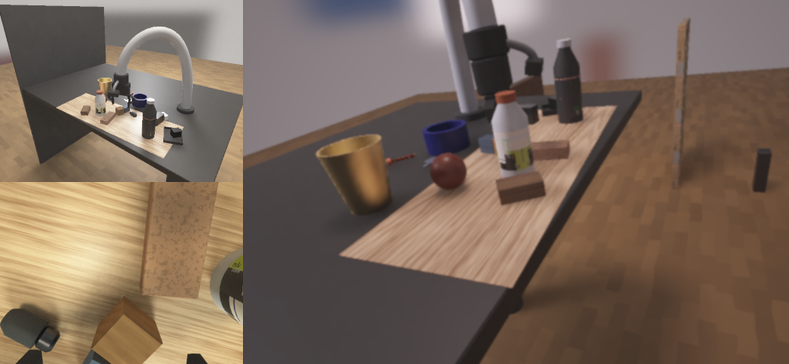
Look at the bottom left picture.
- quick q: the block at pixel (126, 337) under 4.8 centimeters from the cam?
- No
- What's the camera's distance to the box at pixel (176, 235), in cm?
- Depth: 11.1 centimeters.
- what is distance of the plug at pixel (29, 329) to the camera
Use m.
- Roughly 0.127 meters.
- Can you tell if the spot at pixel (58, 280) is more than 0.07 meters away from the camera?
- Yes
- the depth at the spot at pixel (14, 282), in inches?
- Roughly 5.6 inches from the viewpoint.
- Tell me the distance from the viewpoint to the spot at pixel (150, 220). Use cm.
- 11.0 centimeters from the camera.
